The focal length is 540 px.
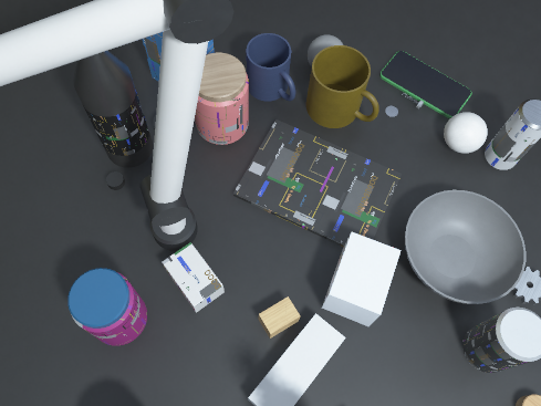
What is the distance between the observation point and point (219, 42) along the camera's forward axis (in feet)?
3.234

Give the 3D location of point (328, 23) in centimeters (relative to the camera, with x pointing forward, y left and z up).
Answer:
(101.2, -10.8, 33.7)

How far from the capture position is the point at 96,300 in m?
0.660

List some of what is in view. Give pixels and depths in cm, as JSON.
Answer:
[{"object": "ball", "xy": [465, 132], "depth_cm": 85.4}, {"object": "mug", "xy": [269, 79], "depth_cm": 88.0}, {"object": "bowl", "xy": [465, 247], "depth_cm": 83.6}]

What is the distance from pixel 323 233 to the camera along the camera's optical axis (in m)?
0.831

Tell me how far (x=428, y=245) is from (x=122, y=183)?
487mm

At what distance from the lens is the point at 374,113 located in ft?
2.826

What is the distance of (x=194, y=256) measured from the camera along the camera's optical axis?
0.778 m

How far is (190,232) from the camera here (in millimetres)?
799

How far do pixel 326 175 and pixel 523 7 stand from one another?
1.799 ft

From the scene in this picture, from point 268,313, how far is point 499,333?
11.65 inches

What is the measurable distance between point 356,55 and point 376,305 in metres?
0.401

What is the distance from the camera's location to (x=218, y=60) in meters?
0.801

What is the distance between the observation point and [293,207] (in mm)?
847

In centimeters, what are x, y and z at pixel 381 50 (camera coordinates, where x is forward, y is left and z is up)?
(99.1, -20.3, 28.0)
